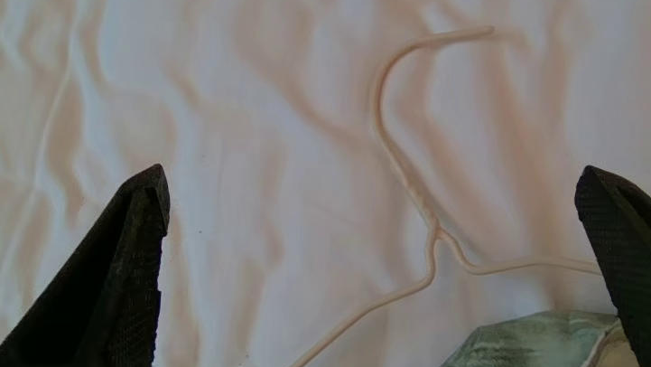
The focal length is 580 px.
Compute the depth of the surface at (421, 268) in camera coordinates.
A: 4.9 inches
B: 10.2 inches
B
Give me the range from the camera to the surface at (89, 47).
A: 22.1 inches
B: 7.7 inches
C: 13.0 inches
D: 4.5 inches
C
Could you estimate how far the surface at (119, 272) is from the camera?
A: 2.0 inches
B: 3.4 inches
B
